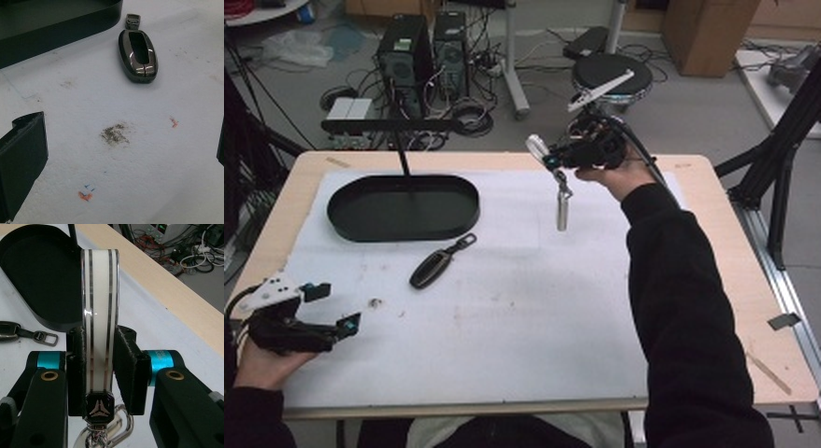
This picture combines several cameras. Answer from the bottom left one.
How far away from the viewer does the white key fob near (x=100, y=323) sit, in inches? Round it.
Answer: Close to 4 inches.
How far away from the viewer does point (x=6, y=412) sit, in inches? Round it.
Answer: Close to 2 inches.
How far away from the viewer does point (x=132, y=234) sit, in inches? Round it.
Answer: Close to 53 inches.
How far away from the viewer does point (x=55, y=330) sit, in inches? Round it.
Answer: Close to 13 inches.
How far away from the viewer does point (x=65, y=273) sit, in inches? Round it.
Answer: Close to 16 inches.
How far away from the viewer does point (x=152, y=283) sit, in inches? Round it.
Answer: Close to 17 inches.
